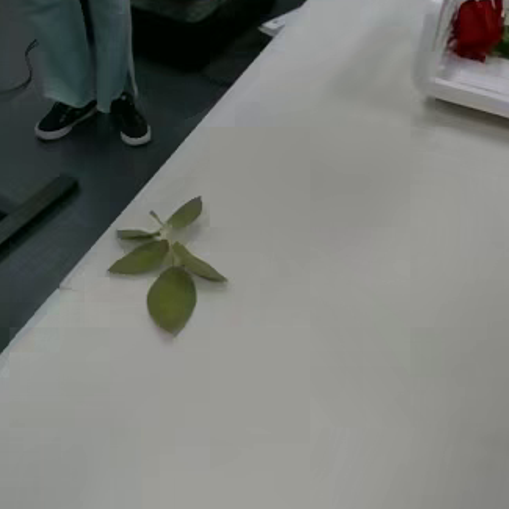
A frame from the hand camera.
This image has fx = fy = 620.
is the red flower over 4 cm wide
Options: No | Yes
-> Yes
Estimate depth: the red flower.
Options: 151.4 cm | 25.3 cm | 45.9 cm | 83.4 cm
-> 83.4 cm
